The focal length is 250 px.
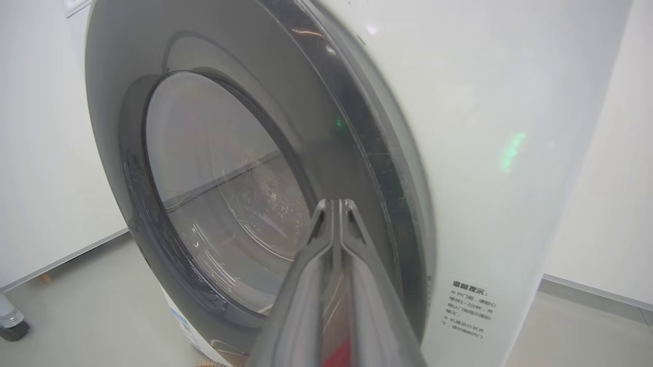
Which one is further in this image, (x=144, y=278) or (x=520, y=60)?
(x=144, y=278)

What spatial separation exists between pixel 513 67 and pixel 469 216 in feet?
0.244

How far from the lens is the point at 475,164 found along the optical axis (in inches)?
4.94

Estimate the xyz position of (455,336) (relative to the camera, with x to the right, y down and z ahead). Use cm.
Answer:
(8.9, 10.5, 16.9)

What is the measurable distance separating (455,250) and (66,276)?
1154mm

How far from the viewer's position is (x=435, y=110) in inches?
4.86

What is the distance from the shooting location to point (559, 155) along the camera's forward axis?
0.107 metres

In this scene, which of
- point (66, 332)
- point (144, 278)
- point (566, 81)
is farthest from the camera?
point (144, 278)

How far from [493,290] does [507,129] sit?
9.4cm

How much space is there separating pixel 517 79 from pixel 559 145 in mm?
34

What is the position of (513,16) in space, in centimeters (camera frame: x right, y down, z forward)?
(7.7, -6.8, 9.9)

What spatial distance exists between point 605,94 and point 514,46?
3.9 centimetres

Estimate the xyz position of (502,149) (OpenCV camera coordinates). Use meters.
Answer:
(0.083, -0.015, 0.117)

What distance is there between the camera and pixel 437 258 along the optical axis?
0.153 m

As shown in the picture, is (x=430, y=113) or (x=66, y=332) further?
(x=66, y=332)

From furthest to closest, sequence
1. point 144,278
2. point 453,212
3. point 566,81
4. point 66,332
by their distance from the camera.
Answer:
1. point 144,278
2. point 66,332
3. point 453,212
4. point 566,81

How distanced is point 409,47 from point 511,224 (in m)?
0.102

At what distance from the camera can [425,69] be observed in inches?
4.67

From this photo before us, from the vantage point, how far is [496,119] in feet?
0.374

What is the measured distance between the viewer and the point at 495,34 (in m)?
0.104

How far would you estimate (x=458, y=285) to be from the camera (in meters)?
0.154

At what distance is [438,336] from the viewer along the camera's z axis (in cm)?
17.4
